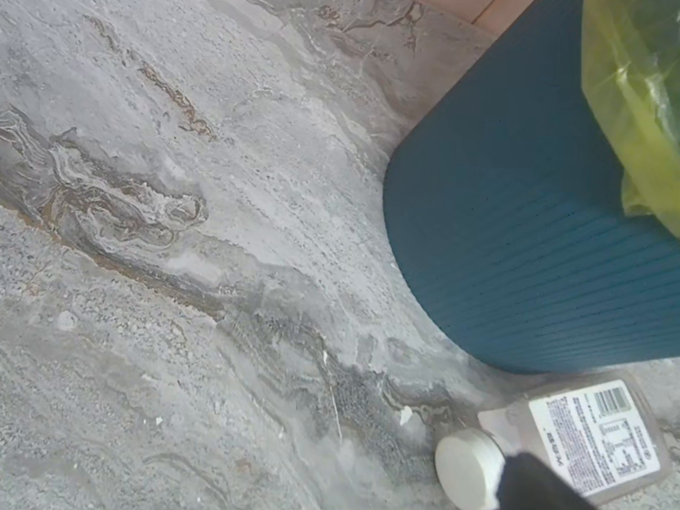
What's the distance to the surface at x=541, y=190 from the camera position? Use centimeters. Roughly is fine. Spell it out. Thirty-one centimetres.
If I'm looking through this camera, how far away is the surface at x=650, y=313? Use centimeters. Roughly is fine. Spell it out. Thirty-one centimetres.
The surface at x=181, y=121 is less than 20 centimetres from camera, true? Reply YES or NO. NO.
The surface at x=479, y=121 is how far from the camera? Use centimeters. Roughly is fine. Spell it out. Thirty-four centimetres.
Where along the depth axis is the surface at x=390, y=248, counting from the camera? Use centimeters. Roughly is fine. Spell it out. Forty-two centimetres.
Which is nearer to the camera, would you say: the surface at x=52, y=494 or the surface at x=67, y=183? The surface at x=52, y=494.
